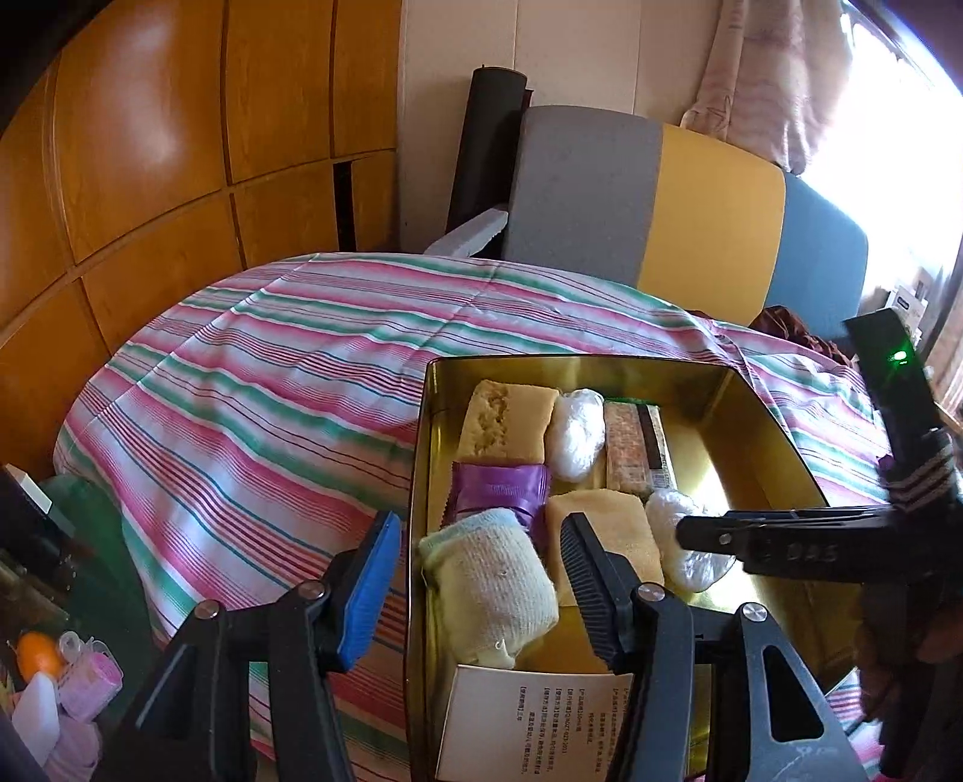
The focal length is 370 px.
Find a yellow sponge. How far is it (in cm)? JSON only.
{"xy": [506, 419], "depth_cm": 25.0}
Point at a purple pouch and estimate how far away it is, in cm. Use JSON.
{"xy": [479, 487], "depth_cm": 21.5}
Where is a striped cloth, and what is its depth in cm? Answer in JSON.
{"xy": [248, 432], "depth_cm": 26.7}
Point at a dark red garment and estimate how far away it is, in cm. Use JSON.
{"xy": [777, 321], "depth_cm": 56.2}
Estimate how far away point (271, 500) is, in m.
0.227
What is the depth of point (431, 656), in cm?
16.3
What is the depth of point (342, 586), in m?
0.079
